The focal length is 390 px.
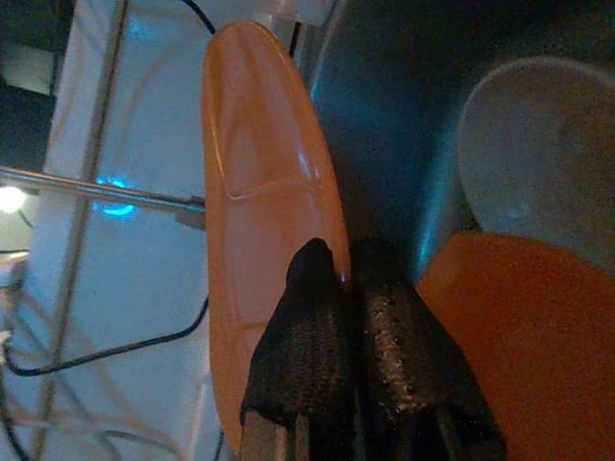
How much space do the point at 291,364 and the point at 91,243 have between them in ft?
1.357

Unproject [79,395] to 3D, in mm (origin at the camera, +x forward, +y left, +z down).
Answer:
(409, 244, 174)

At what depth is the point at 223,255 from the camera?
0.204 m

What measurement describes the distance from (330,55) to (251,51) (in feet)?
0.767

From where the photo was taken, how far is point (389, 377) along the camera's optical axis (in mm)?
58

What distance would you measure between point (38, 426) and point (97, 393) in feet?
0.193

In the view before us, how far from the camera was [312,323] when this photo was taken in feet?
0.215

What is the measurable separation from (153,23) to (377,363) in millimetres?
473

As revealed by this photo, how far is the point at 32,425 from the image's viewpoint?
0.394 m

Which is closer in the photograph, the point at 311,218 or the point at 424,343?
the point at 424,343

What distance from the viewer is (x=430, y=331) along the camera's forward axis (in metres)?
0.063

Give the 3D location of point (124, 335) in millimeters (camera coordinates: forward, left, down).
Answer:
(421, 202, 114)

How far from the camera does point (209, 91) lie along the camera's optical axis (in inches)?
7.43

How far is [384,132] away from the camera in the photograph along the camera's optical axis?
0.384 metres

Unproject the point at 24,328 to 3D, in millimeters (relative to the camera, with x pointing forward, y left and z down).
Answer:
(387, 286, 99)

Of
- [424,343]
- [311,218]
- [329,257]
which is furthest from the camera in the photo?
[311,218]

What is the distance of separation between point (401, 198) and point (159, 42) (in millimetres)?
312

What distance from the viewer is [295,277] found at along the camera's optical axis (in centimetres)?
7.8

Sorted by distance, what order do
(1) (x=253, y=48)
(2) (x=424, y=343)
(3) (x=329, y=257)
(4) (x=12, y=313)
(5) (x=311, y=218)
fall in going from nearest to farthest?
(2) (x=424, y=343), (3) (x=329, y=257), (5) (x=311, y=218), (1) (x=253, y=48), (4) (x=12, y=313)

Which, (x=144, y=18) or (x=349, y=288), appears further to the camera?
(x=144, y=18)

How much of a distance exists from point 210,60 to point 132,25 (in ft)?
1.032

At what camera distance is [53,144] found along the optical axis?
40.4 cm

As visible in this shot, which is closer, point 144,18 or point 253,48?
point 253,48
